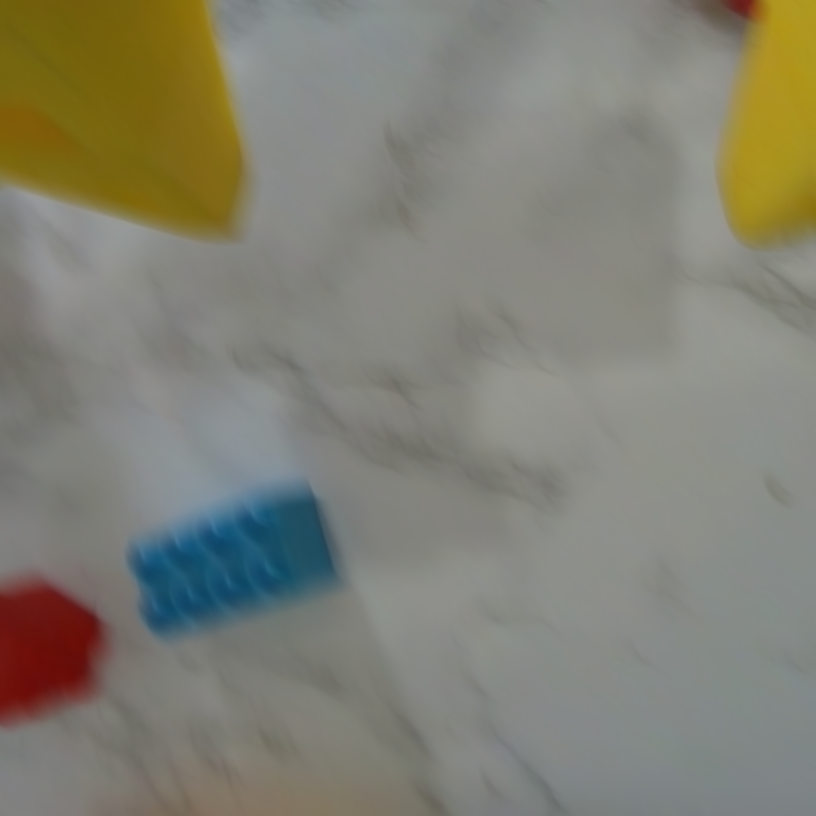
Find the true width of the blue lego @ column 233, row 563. 2.9 cm
